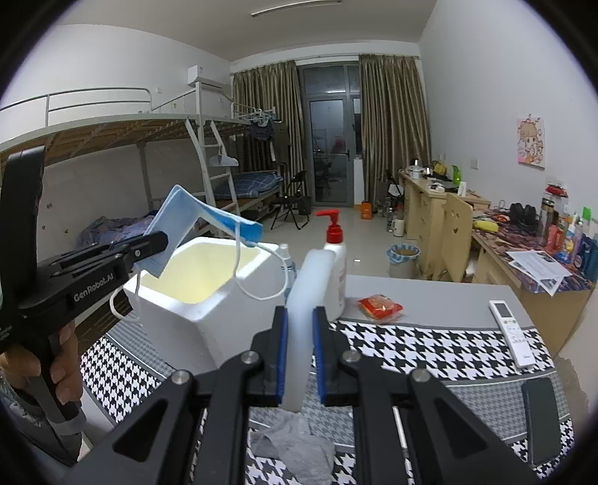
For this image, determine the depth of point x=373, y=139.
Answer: 10.1 ft
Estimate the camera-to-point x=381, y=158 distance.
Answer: 10.4 ft
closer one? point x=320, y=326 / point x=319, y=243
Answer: point x=320, y=326
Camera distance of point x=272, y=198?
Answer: 11.7 ft
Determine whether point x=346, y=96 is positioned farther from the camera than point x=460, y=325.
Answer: yes
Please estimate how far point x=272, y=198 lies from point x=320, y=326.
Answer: 11.9 ft
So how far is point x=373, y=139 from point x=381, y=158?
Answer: 1.1 ft
